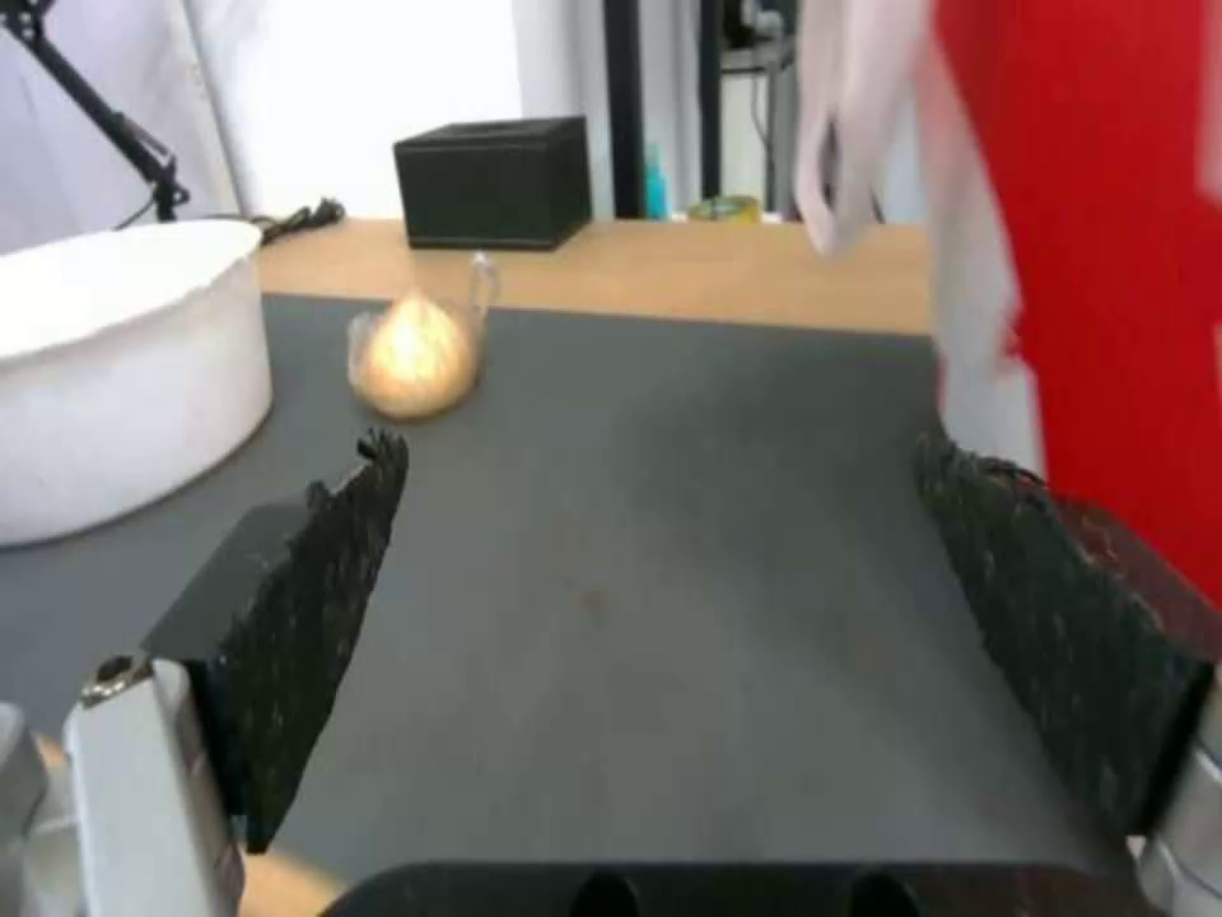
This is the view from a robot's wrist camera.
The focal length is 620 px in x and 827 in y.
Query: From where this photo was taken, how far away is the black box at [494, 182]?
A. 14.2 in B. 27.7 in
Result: B. 27.7 in
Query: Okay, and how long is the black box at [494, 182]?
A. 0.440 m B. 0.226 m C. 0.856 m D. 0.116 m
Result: B. 0.226 m
